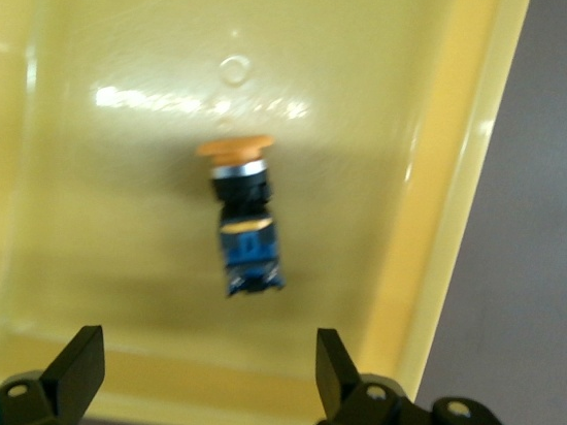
the yellow tray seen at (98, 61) position wrt fingertips	6.4 centimetres left, 12.6 centimetres up and 6.4 centimetres forward
